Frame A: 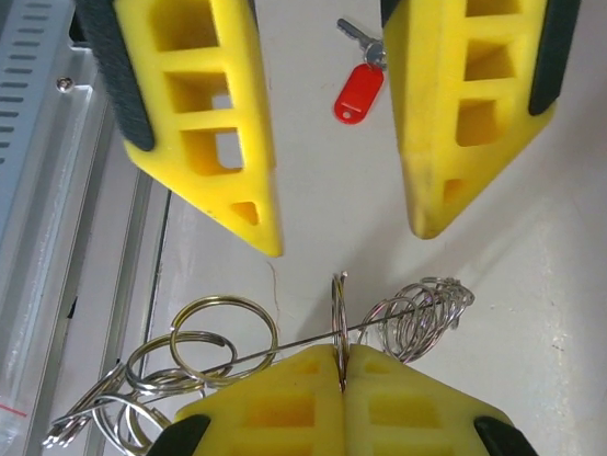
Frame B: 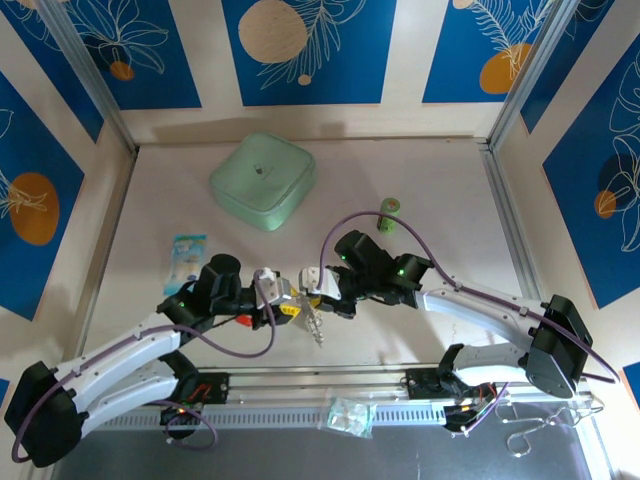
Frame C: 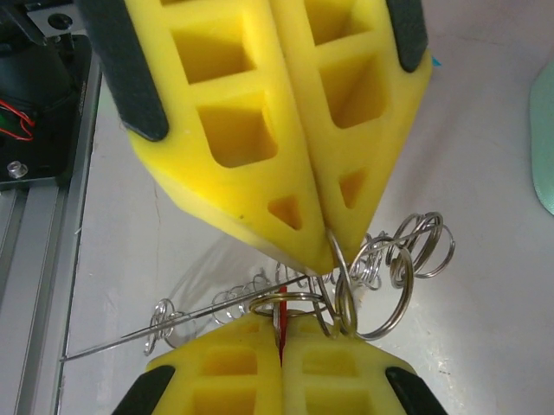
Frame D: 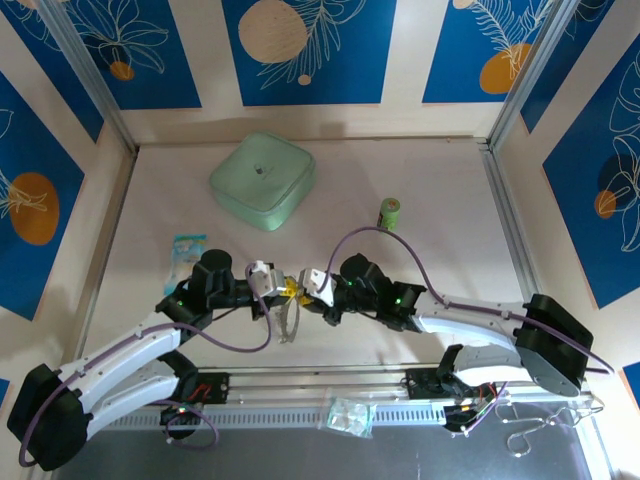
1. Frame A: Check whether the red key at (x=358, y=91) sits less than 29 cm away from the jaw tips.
yep
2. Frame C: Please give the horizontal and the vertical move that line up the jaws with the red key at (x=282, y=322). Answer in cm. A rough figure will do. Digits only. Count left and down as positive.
(+0, -1)
